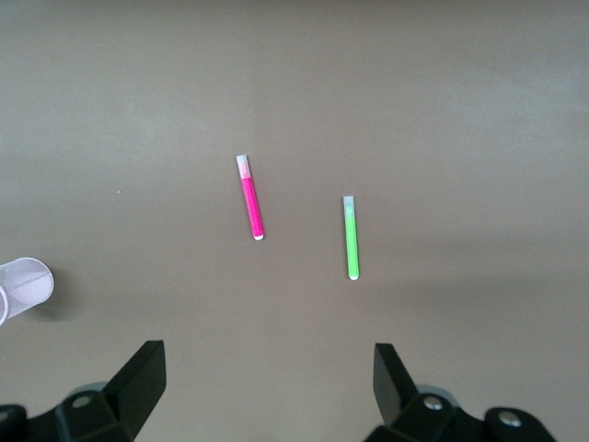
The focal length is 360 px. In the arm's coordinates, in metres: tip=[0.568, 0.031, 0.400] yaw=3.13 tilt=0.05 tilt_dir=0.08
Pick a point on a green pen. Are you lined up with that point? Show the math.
Green pen: at (348, 200)
Where the gripper would land: (299, 229)
Gap right in the picture ~ 0.075 m
Gap up in the picture ~ 0.046 m
Picture right, in the arm's axes = (cos(yaw), sin(yaw)) = (cos(3.13), sin(3.13)) = (-1.000, 0.012)
Picture up, in the arm's axes = (-sin(yaw), cos(yaw)) = (-0.012, -1.000)
Move = gap right * picture right + gap up * picture up = 0.075 * (-1.000, 0.012) + 0.046 * (-0.012, -1.000) = (-0.076, -0.045) m
Goal = tip + move = (0.568, 0.031) + (-0.076, -0.045) = (0.492, -0.014) m
Length of the move = sqrt((-0.076)**2 + (-0.045)**2) = 0.088 m
Lined up (within 0.02 m)? 0.088 >= 0.02, so no
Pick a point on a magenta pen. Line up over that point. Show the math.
Magenta pen: at (242, 160)
Where the gripper would land: (299, 229)
Gap right in the picture ~ -0.087 m
Gap up in the picture ~ 0.109 m
Picture right, in the arm's axes = (cos(yaw), sin(yaw)) = (cos(3.13), sin(3.13)) = (-1.000, 0.012)
Picture up, in the arm's axes = (-sin(yaw), cos(yaw)) = (-0.012, -1.000)
Move = gap right * picture right + gap up * picture up = -0.087 * (-1.000, 0.012) + 0.109 * (-0.012, -1.000) = (0.086, -0.110) m
Goal = tip + move = (0.568, 0.031) + (0.086, -0.110) = (0.654, -0.079) m
Length of the move = sqrt(0.086**2 + (-0.110)**2) = 0.140 m
Lined up to begin with (within 0.02 m)? 0.140 >= 0.02, so no
